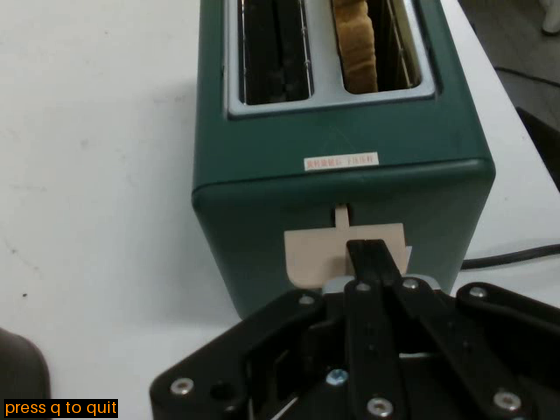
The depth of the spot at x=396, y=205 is 229 mm.
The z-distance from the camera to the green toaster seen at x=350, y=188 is 219 mm.
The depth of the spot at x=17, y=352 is 322 mm.
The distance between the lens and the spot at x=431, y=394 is 108 mm.
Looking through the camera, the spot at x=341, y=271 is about 211 mm away.
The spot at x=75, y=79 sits 499 mm from the camera.
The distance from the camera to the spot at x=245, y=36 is 284 mm.
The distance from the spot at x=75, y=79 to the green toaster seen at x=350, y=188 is 374 mm.
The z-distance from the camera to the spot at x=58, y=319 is 373 mm.
